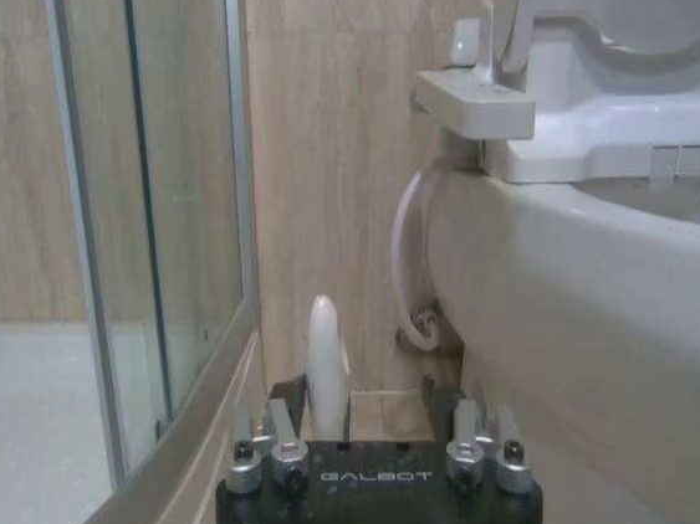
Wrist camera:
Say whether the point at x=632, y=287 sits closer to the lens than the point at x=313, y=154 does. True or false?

true

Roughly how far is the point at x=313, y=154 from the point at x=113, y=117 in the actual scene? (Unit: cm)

45.0 centimeters

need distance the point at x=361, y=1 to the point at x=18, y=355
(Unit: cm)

84.3 centimeters

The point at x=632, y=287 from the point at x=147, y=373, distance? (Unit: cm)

49.2 centimeters

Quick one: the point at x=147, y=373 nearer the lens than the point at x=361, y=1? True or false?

true

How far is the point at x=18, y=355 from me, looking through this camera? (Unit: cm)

77.7 centimeters

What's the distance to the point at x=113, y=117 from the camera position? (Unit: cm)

42.2 centimeters

